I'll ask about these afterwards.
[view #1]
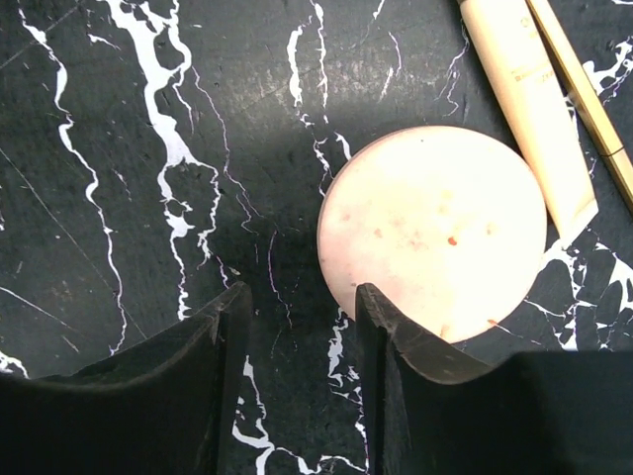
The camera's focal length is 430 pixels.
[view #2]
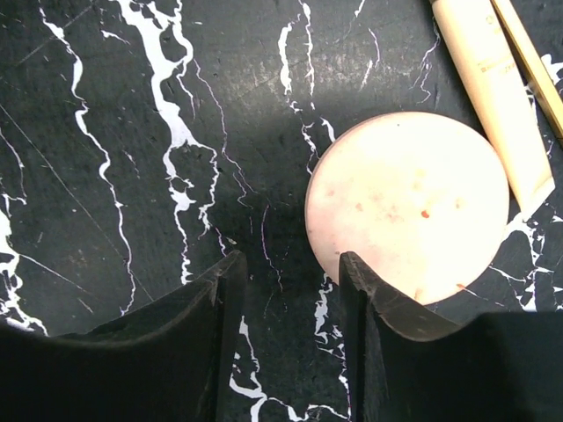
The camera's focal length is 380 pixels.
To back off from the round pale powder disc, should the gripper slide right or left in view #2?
left
